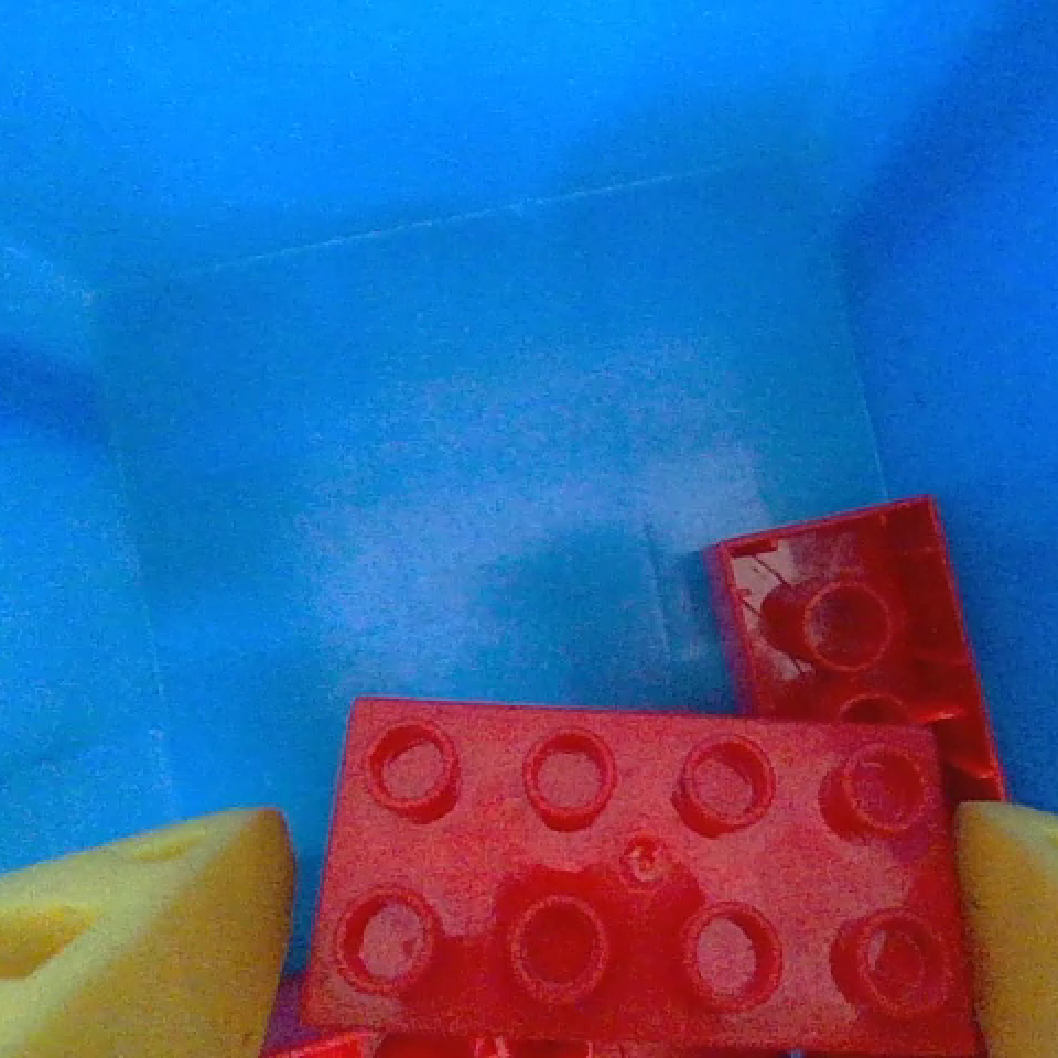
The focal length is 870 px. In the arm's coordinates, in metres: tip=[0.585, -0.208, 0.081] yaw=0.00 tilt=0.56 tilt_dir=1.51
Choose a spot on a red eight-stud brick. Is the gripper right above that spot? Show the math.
Red eight-stud brick: at (640, 873)
Going straight down, the gripper lands at: (615, 855)
Error right in the image ≈ 0.002 m
Error up in the image ≈ 0.000 m
Image right, in the arm's axes = (cos(yaw), sin(yaw)) = (cos(0.00), sin(0.00)) = (1.000, 0.000)
Image up, in the arm's axes = (-sin(yaw), cos(yaw)) = (0.000, 1.000)
Move = error right · image right + error up · image up = 0.002 · (1.000, 0.000) + 0.000 · (0.000, 1.000) = (0.002, 0.000) m
New position = tip + move = (0.585, -0.208) + (0.002, 0.000) = (0.587, -0.208) m
Length of the move = √(0.002² + 0.000²) = 0.002 m
Lined up (within 0.02 m)? 0.002 < 0.02, so yes
